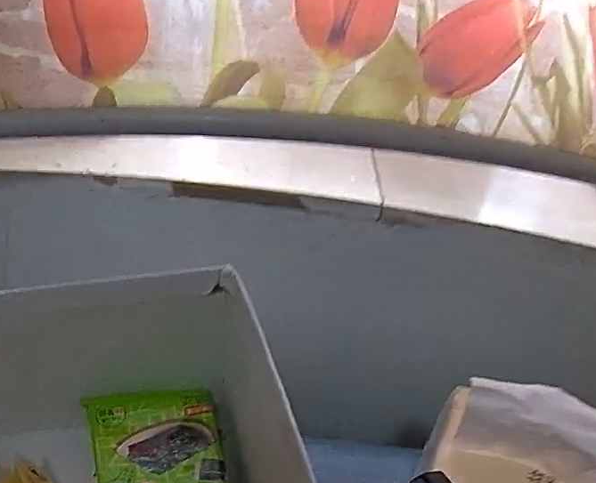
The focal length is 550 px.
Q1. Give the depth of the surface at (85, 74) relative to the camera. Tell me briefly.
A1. Maybe 30.3cm.

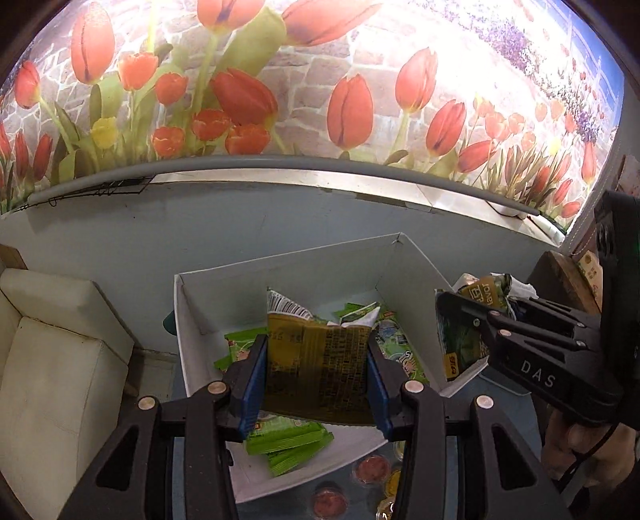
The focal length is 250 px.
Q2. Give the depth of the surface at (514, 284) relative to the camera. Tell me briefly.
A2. Maybe 26.9cm.

